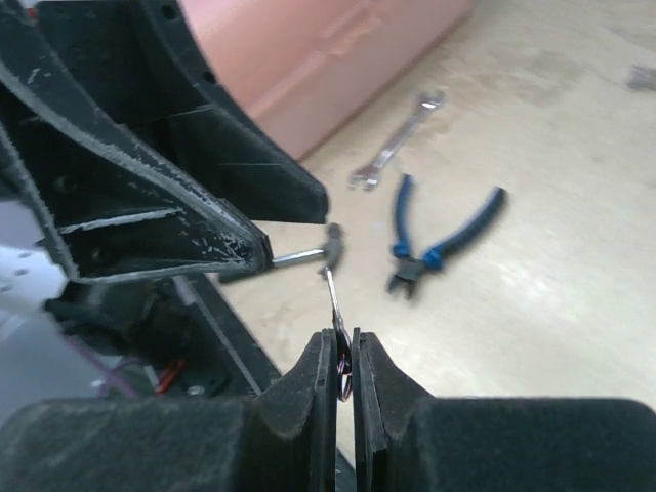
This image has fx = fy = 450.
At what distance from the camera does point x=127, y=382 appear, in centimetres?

52.2 centimetres

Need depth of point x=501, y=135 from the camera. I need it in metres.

0.489 metres

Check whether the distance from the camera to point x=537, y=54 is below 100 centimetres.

Yes

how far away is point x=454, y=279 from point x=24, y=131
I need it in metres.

0.354 metres

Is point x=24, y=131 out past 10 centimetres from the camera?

Yes

